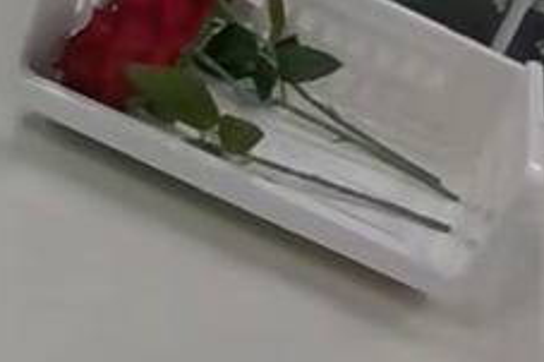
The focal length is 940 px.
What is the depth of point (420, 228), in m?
0.731
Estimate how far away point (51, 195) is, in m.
0.584
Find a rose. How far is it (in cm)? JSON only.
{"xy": [140, 22], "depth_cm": 65.0}
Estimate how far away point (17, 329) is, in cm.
48.1
